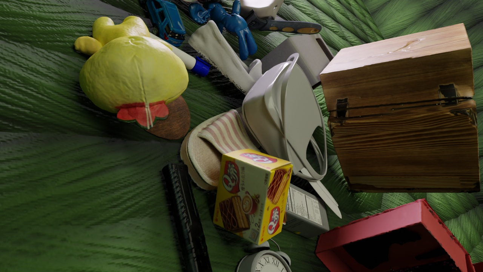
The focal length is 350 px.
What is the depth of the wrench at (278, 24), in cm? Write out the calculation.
Edge pixels: (244, 16), (319, 32)
Actual size parallel to the image plane ≈ 18.5 cm
Size in pixels = √((319 − 244)² + (32 − 16)²) = 77 px
Depth = focal length × actual size ÷ size in pixels = 350 × 18.5 ÷ 77 = 84.1 cm
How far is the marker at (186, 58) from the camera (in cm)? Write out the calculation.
Edge pixels: (150, 36), (210, 68)
Actual size parallel to the image plane ≈ 11.6 cm
Size in pixels = √((210 − 150)² + (68 − 36)²) = 68 px
Depth = focal length × actual size ÷ size in pixels = 350 × 11.6 ÷ 68 = 59.7 cm
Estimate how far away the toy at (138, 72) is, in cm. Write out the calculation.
Edge pixels: (78, 38), (166, 118)
Actual size parallel to the image plane ≈ 15.7 cm
Size in pixels = √((166 − 78)² + (118 − 38)²) = 119 px
Depth = focal length × actual size ÷ size in pixels = 350 × 15.7 ÷ 119 = 46.2 cm
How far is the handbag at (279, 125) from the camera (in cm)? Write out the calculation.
Edge pixels: (272, 67), (320, 180)
Actual size parallel to the image plane ≈ 22.4 cm
Size in pixels = √((320 − 272)² + (180 − 67)²) = 123 px
Depth = focal length × actual size ÷ size in pixels = 350 × 22.4 ÷ 123 = 63.7 cm
